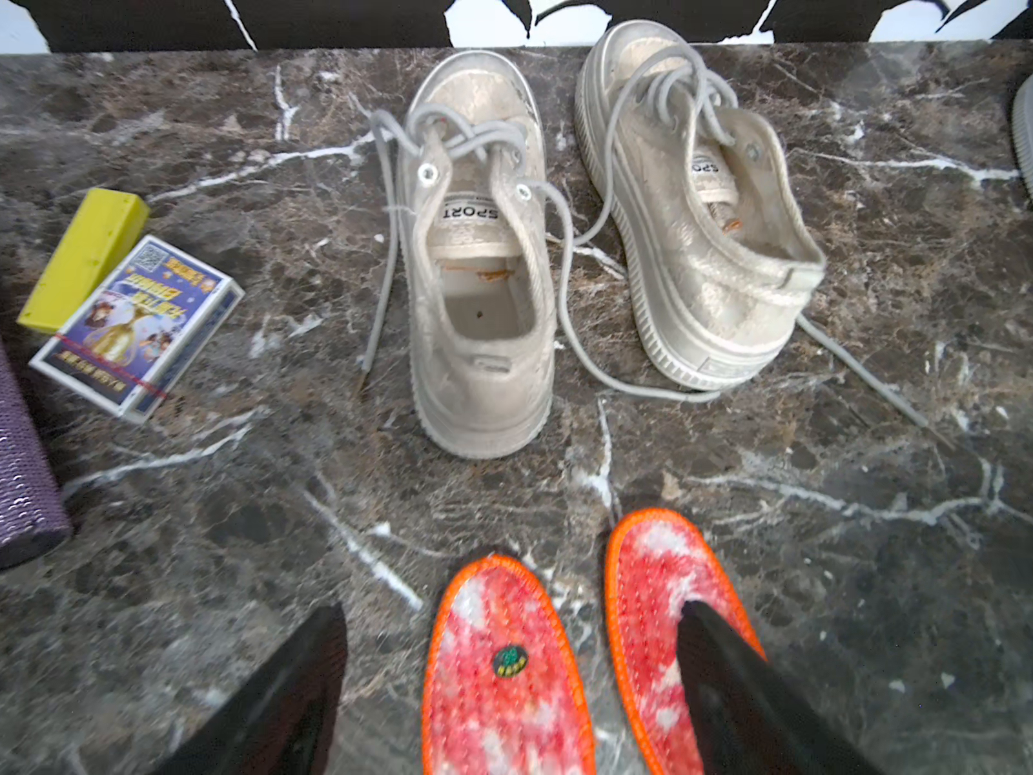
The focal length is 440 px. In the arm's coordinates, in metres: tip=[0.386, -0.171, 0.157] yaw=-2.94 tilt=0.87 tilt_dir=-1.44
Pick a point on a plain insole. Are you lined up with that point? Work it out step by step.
Plain insole: at (653, 589)
Going straight down, the gripper lands at: (482, 594)
Offset right in the image: about 0.087 m
Offset up in the image: about 0.002 m
Image right, in the arm's axes = (cos(yaw), sin(yaw)) = (cos(-2.94), sin(-2.94)) = (-0.980, -0.200)
Image up, in the arm's axes = (-sin(yaw), cos(yaw)) = (0.200, -0.980)
Move = offset right * image right + offset up * image up = 0.087 * (-0.980, -0.200) + 0.002 * (0.200, -0.980) = (-0.085, -0.019) m
Target = tip + move = (0.386, -0.171) + (-0.085, -0.019) = (0.301, -0.190) m
Length of the move = sqrt((-0.085)^2 + (-0.019)^2) = 0.087 m
Lined up (within 0.02 m)? 0.087 >= 0.02, so no
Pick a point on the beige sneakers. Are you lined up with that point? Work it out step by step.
Beige sneakers: at (699, 268)
Going straight down, the gripper lands at: (482, 594)
Offset right in the image: about 0.105 m
Offset up in the image: about 0.143 m
Image right, in the arm's axes = (cos(yaw), sin(yaw)) = (cos(-2.94), sin(-2.94)) = (-0.980, -0.200)
Image up, in the arm's axes = (-sin(yaw), cos(yaw)) = (0.200, -0.980)
Move = offset right * image right + offset up * image up = 0.105 * (-0.980, -0.200) + 0.143 * (0.200, -0.980) = (-0.074, -0.161) m
Target = tip + move = (0.386, -0.171) + (-0.074, -0.161) = (0.312, -0.332) m
Length of the move = sqrt((-0.074)^2 + (-0.161)^2) = 0.177 m
Lined up (within 0.02 m)? 0.177 >= 0.02, so no
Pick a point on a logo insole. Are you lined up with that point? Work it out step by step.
Logo insole: at (503, 672)
Going straight down, the gripper lands at: (482, 594)
Offset right in the image: about 0.011 m
Offset up in the image: about -0.031 m
Image right, in the arm's axes = (cos(yaw), sin(yaw)) = (cos(-2.94), sin(-2.94)) = (-0.980, -0.200)
Image up, in the arm's axes = (-sin(yaw), cos(yaw)) = (0.200, -0.980)
Move = offset right * image right + offset up * image up = 0.011 * (-0.980, -0.200) + (-0.031) * (0.200, -0.980) = (-0.017, 0.028) m
Target = tip + move = (0.386, -0.171) + (-0.017, 0.028) = (0.369, -0.143) m
Length of the move = sqrt((-0.017)^2 + 0.028^2) = 0.033 m
Lined up (within 0.02 m)? 0.033 >= 0.02, so no
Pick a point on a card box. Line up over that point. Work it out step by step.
Card box: at (136, 329)
Going straight down, the gripper lands at: (482, 594)
Offset right in the image: about -0.192 m
Offset up in the image: about 0.124 m
Image right, in the arm's axes = (cos(yaw), sin(yaw)) = (cos(-2.94), sin(-2.94)) = (-0.980, -0.200)
Image up, in the arm's axes = (-sin(yaw), cos(yaw)) = (0.200, -0.980)
Move = offset right * image right + offset up * image up = -0.192 * (-0.980, -0.200) + 0.124 * (0.200, -0.980) = (0.213, -0.083) m
Target = tip + move = (0.386, -0.171) + (0.213, -0.083) = (0.599, -0.254) m
Length of the move = sqrt(0.213^2 + (-0.083)^2) = 0.229 m
Lined up to begin with (within 0.02 m)? 0.229 >= 0.02, so no
